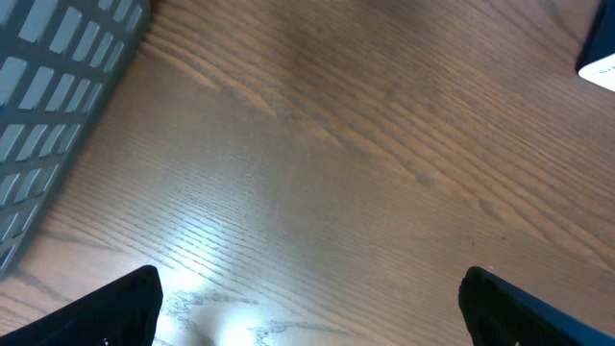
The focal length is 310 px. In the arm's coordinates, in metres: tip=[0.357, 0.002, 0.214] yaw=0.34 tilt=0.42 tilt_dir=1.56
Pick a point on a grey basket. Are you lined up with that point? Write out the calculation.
Grey basket: pixel (69, 38)
Where the gripper would land: (275, 192)
Error right in the image ≈ -0.125 m
Error up in the image ≈ 0.106 m
Image right, in the arm's axes = (cos(yaw), sin(yaw)) = (cos(0.34), sin(0.34)) = (0.943, 0.333)
Image up, in the arm's axes = (-sin(yaw), cos(yaw)) = (-0.333, 0.943)
Move = error right × image right + error up × image up = -0.125 × (0.943, 0.333) + 0.106 × (-0.333, 0.943) = (-0.153, 0.058) m
New position = tip + move = (0.357, 0.002) + (-0.153, 0.058) = (0.204, 0.060) m
Distance to move = √((-0.153)² + 0.058²) = 0.164 m
Lined up (within 0.02 m)? 0.164 ≥ 0.02, so no
